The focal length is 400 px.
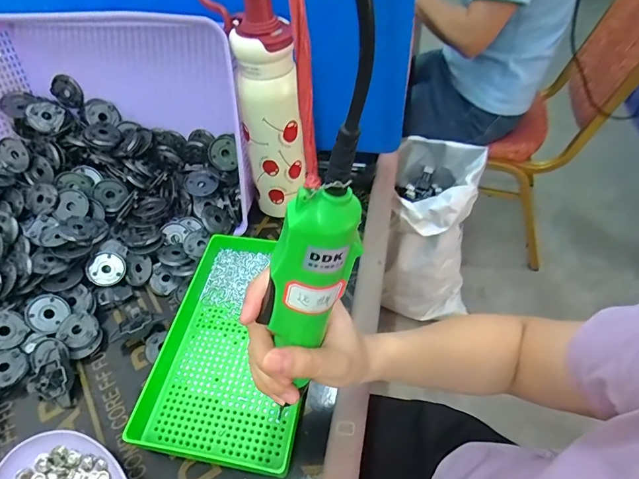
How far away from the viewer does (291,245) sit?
0.199 meters

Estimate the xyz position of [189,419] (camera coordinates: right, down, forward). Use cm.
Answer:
(-12.6, 17.4, 36.9)

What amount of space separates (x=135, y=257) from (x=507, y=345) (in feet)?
1.423

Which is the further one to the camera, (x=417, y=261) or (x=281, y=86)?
(x=417, y=261)

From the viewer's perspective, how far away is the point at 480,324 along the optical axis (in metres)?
0.400

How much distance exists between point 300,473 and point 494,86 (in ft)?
3.092

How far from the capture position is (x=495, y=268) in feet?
4.354

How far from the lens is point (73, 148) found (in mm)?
520

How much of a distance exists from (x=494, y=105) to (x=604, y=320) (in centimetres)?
78.2

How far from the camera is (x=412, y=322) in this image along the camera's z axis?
1166 millimetres

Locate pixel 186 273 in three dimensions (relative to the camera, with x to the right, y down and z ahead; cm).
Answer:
(-15.9, 4.2, 47.0)

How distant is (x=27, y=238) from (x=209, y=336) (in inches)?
9.72

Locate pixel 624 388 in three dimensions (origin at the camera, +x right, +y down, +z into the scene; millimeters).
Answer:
(213, 105, 280)

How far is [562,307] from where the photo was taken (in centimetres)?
118.5

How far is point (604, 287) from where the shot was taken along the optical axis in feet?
3.890

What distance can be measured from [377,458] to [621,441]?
290 mm

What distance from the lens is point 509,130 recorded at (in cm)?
104.1

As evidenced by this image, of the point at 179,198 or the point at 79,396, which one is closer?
the point at 79,396

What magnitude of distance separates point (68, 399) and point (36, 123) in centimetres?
33.8

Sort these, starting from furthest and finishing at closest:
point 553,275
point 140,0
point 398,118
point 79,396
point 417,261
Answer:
1. point 553,275
2. point 417,261
3. point 398,118
4. point 140,0
5. point 79,396

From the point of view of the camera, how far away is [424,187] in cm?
107.8

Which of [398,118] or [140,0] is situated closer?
[140,0]

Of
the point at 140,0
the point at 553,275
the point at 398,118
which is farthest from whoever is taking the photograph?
the point at 553,275
